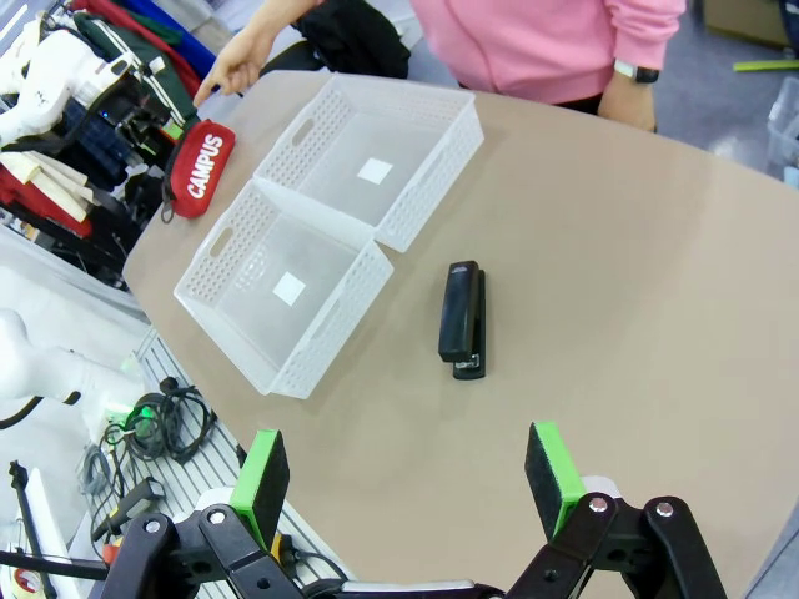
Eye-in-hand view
Operator: Give me the longest visible dimension of the black stapler.
Robot: I'd put the black stapler at 119 millimetres.
Operator: From the camera, how far is the white sticker @ (376, 169)?
Robot: The white sticker @ (376, 169) sits about 633 millimetres away.
Operator: Tell me which of the red pouch and the black stapler is more distant from the lens.
Robot: Looks like the red pouch.
Operator: how far apart the black stapler @ (462, 337) and the red pouch @ (197, 161)
Robot: Close to 702 millimetres.
